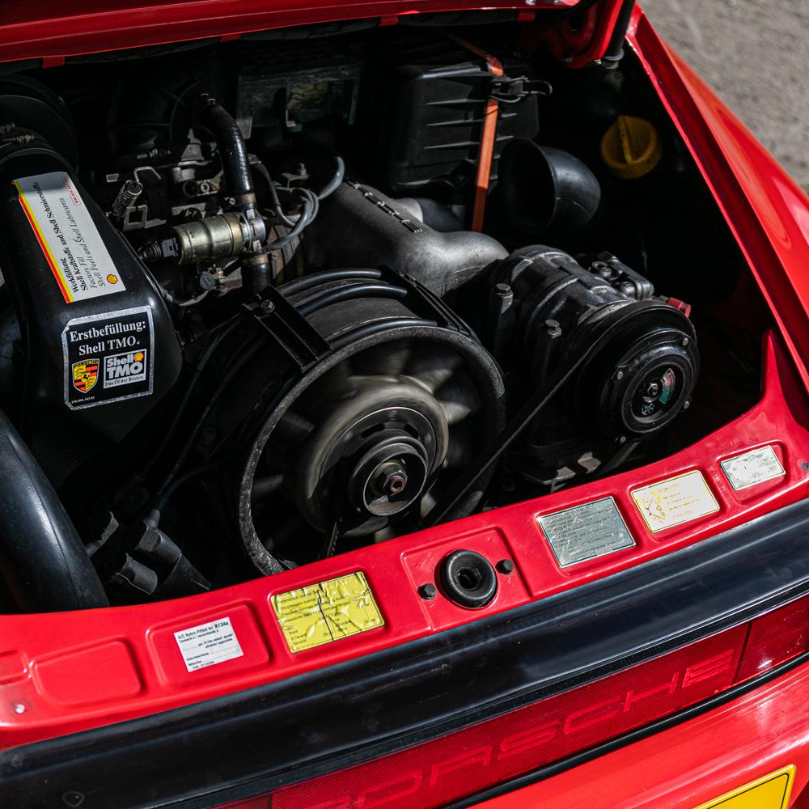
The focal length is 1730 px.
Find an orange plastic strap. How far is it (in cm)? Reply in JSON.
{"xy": [484, 138], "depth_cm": 193.6}
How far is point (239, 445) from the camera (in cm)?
156.3
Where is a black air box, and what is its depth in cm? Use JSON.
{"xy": [443, 112], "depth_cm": 188.5}
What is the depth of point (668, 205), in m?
1.903
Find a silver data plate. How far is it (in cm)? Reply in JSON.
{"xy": [586, 531], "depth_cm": 153.5}
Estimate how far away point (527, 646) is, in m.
1.444
